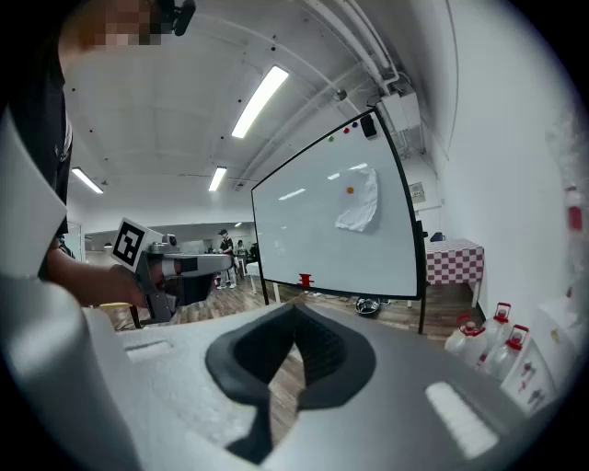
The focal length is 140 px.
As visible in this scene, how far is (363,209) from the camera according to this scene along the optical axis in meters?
0.59

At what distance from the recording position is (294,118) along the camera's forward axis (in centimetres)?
232.6

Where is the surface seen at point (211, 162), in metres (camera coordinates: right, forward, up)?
(-2.384, 3.334, 2.064)

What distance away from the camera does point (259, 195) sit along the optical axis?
1242 mm

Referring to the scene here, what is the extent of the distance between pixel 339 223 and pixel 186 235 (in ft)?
17.67

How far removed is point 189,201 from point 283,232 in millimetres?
4397

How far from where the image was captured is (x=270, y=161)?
375.2 centimetres

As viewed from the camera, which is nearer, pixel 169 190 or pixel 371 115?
pixel 371 115

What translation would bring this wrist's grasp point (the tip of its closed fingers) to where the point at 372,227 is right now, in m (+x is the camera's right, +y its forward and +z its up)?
(0.360, 0.483, 0.086)

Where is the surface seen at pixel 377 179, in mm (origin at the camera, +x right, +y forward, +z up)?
(373, 550, 249)

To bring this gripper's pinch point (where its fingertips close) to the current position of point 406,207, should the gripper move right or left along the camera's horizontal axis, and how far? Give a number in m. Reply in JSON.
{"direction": "right", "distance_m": 0.465}

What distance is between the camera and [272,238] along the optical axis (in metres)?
1.14

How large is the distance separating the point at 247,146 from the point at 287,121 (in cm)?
125.1

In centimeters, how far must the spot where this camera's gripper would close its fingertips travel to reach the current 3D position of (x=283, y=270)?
99.3

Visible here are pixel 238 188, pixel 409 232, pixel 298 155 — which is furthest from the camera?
pixel 238 188

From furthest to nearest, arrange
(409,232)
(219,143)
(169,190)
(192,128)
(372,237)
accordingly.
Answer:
(169,190), (219,143), (192,128), (372,237), (409,232)

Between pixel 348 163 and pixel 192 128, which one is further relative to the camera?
pixel 192 128

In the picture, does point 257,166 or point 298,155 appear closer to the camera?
point 298,155

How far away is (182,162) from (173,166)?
329 millimetres

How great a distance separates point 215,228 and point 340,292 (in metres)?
5.30

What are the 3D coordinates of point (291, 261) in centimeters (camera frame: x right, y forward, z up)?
(-2.9, 99.8, -19.5)

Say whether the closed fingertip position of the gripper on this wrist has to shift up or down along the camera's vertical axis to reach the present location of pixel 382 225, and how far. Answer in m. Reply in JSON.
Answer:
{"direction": "up", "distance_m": 0.093}

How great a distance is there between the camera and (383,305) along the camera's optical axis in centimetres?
173.5

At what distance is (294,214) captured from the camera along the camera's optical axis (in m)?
0.95

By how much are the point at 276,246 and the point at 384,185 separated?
33.62 inches

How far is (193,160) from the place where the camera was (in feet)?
9.90

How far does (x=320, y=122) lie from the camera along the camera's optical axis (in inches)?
100.12
